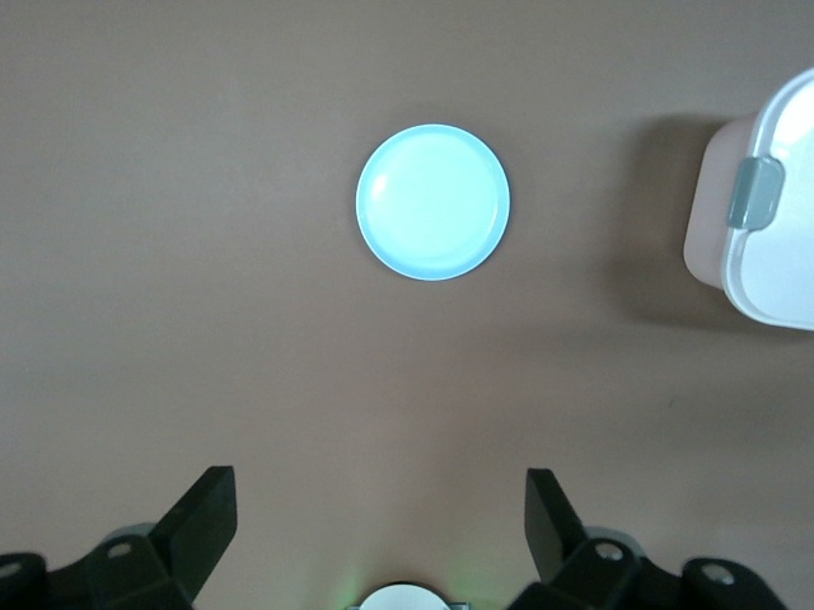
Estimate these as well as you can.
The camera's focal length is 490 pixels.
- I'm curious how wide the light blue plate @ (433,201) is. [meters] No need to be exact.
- 0.19 meters.
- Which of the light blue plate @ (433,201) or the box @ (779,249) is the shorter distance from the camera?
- The box.
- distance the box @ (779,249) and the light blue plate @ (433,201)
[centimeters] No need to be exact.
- 36 centimeters.
